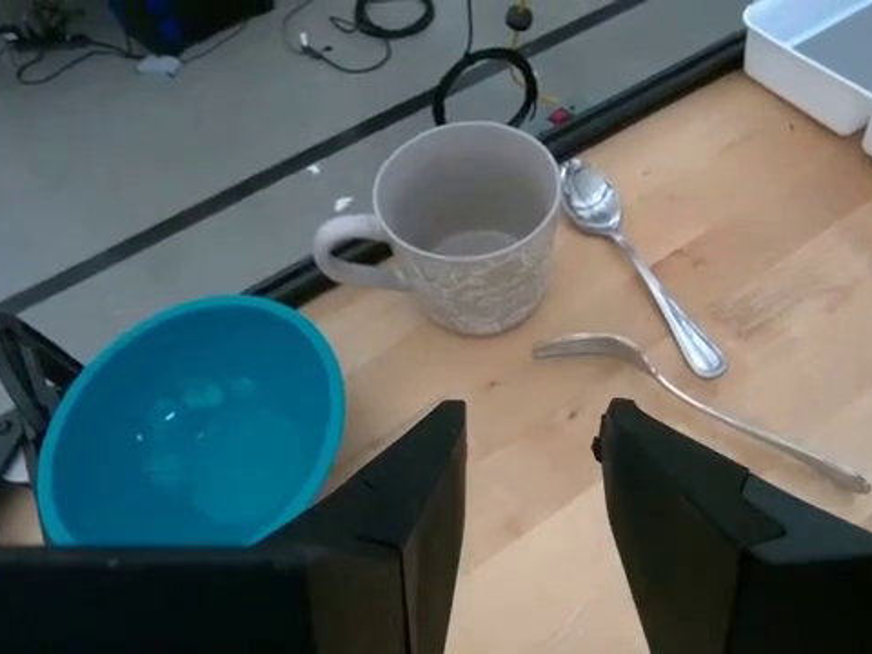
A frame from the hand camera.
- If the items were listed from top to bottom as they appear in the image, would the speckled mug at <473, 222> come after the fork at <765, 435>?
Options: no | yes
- no
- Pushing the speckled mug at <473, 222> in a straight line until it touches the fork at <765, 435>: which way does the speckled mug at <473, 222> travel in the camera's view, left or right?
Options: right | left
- right
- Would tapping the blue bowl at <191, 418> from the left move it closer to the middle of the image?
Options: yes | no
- yes
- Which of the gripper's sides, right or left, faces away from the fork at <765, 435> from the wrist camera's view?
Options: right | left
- left
